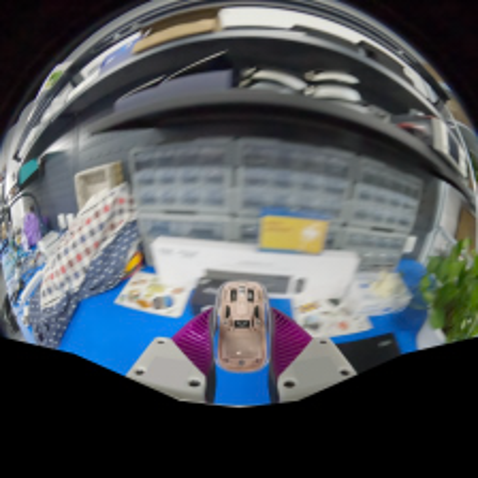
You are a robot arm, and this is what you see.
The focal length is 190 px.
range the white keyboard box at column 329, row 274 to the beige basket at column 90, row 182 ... 98cm
